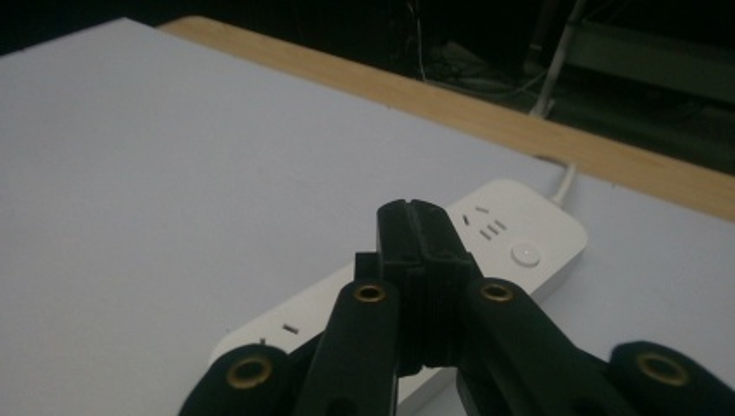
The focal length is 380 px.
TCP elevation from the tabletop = 0.102 metres.
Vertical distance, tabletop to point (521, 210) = 0.033 metres.
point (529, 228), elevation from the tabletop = 0.032 metres.
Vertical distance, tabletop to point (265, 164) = 0.000 metres.
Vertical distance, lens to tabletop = 0.187 metres.
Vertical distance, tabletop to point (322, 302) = 0.030 metres.
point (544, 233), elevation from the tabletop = 0.032 metres.
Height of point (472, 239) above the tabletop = 0.031 metres.
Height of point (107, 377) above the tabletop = 0.000 metres.
